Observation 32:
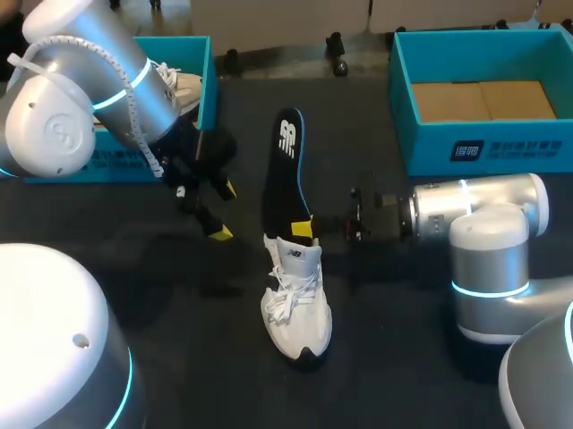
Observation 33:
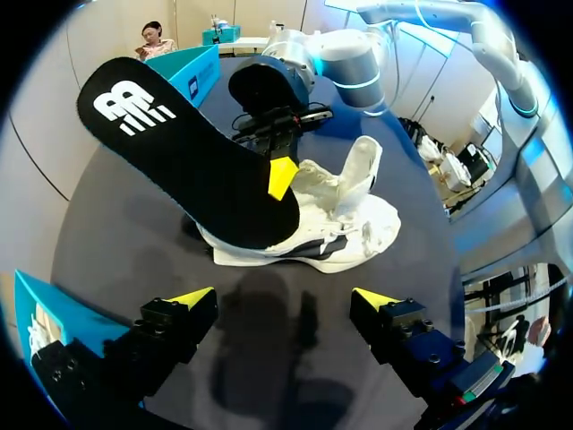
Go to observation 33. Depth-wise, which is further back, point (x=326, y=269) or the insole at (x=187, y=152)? point (x=326, y=269)
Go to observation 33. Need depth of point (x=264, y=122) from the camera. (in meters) 0.208
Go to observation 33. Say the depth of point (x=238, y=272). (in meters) 0.247
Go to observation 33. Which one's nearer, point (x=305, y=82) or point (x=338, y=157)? point (x=305, y=82)
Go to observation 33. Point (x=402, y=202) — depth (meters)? 0.341
